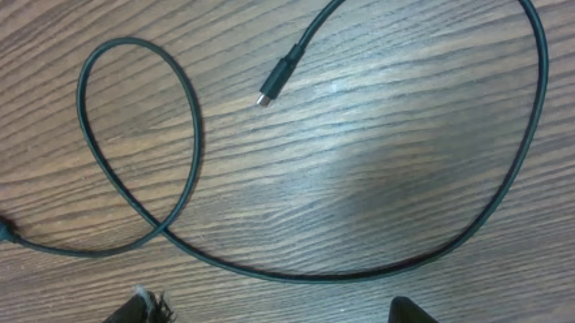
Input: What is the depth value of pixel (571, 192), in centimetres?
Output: Roughly 22.6 cm.
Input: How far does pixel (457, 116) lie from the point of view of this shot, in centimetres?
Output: Roughly 23.4 cm.
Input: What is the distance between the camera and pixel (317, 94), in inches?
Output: Close to 9.8 in.
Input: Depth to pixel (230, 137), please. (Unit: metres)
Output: Roughly 0.263 m from the viewpoint.
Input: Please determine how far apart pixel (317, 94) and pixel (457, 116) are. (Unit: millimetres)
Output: They're about 79 mm apart.
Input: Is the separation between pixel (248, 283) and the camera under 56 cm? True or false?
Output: True
